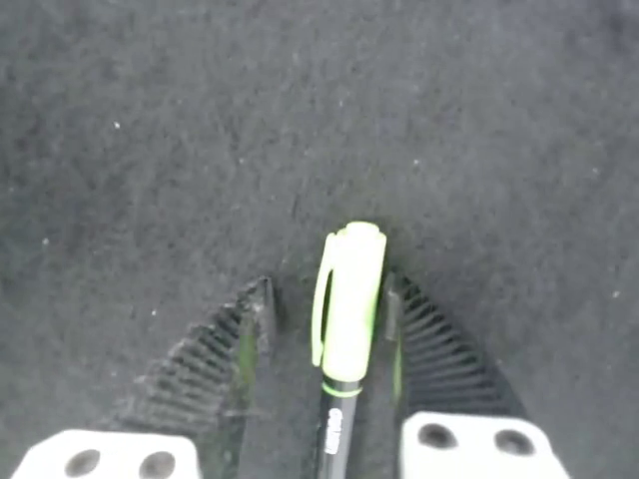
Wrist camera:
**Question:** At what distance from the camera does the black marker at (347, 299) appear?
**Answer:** About 0.120 meters

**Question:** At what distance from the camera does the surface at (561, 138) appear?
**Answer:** About 0.112 meters

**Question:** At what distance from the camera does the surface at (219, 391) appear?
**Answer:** About 0.088 meters

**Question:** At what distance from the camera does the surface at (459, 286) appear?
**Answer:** About 0.125 meters

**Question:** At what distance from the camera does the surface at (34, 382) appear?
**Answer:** About 0.133 meters

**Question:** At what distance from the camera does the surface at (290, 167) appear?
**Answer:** About 0.113 meters

